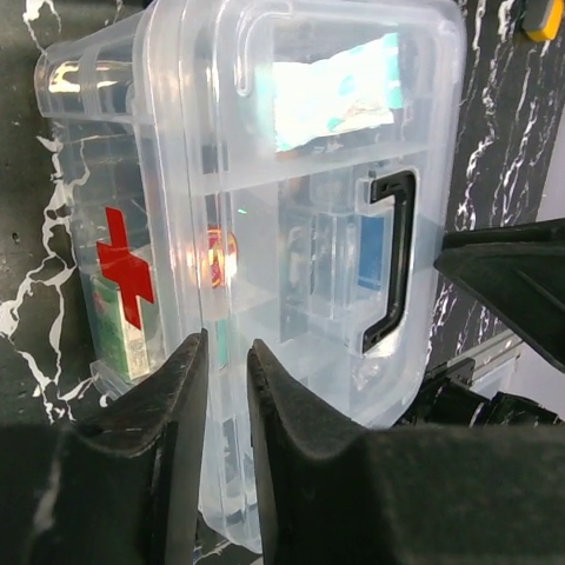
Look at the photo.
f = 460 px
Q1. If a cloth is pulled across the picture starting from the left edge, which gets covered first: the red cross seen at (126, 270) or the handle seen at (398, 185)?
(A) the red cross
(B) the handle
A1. A

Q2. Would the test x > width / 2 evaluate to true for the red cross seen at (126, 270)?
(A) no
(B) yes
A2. A

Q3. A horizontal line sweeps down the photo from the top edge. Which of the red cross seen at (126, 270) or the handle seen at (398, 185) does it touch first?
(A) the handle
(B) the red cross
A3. A

